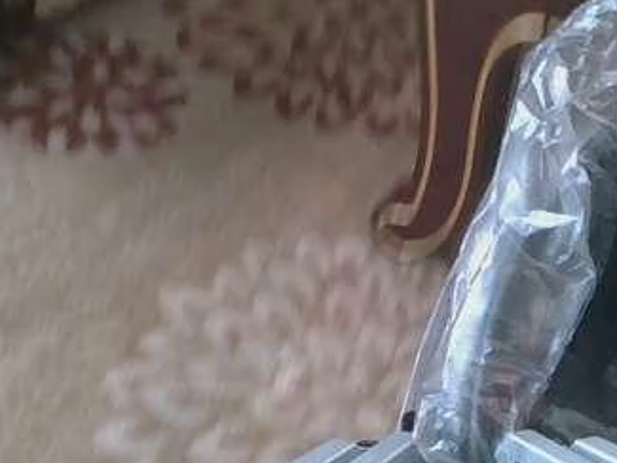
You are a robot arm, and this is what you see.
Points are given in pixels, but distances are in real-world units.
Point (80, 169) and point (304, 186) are 23 centimetres apart.
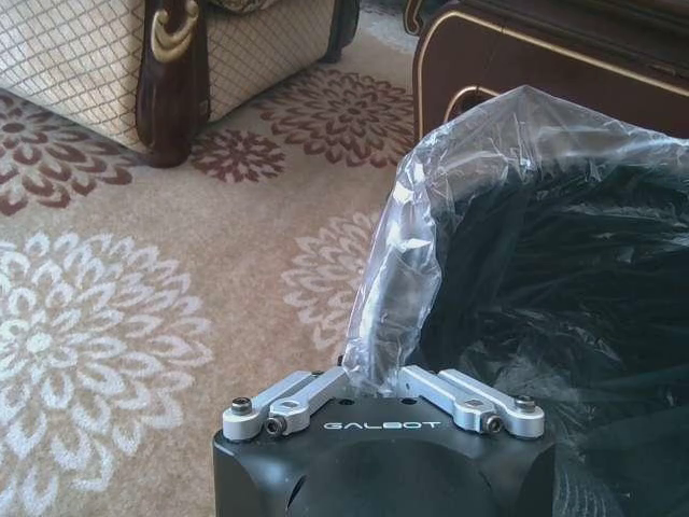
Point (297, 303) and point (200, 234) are 23 centimetres apart.
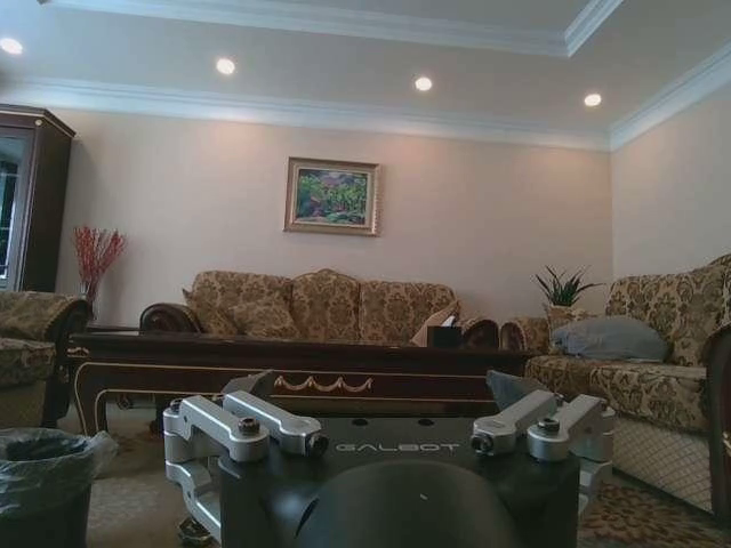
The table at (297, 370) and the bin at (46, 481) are 82 centimetres apart.
